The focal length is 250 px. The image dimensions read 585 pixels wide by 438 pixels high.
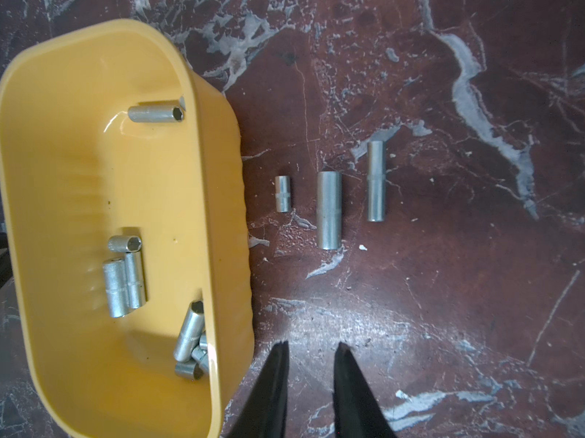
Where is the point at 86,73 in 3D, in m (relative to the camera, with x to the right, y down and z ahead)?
(-0.137, -0.091, 0.174)

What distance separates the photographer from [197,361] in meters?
0.21

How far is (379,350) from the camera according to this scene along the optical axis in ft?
0.57

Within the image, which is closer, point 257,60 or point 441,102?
point 441,102

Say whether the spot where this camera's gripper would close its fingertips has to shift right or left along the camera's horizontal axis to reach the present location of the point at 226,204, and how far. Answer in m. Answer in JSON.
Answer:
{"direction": "left", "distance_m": 0.049}

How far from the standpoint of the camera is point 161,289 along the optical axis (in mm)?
230

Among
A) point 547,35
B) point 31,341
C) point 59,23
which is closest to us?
point 547,35

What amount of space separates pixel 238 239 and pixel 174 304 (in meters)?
0.10

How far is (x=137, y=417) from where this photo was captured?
0.642 ft

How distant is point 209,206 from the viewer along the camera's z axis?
140mm

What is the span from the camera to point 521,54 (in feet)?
0.42

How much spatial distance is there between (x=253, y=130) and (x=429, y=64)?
0.406ft

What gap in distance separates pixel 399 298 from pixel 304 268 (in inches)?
2.72

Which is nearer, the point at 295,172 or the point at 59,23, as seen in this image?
the point at 295,172

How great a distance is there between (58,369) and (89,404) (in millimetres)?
35

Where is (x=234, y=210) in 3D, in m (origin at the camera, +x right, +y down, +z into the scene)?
(-0.039, -0.006, 0.174)

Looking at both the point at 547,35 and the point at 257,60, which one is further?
the point at 257,60

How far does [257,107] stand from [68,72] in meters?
0.12

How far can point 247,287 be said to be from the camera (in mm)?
192

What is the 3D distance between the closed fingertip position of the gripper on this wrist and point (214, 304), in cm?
6.6

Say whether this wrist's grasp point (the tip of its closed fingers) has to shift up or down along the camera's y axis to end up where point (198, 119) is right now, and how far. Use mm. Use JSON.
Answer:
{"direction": "up", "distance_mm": 97}

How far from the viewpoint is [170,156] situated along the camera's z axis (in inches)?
8.32

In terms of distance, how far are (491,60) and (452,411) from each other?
20.8 centimetres

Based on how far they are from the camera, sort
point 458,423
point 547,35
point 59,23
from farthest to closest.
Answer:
point 59,23 > point 458,423 > point 547,35

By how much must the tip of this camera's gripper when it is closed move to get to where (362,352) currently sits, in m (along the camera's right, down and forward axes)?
(0.044, 0.041, 0.082)

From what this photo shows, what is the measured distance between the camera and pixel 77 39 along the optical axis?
143mm

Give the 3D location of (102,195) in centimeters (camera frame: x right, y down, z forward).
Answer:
(-17.3, -2.0, 23.7)
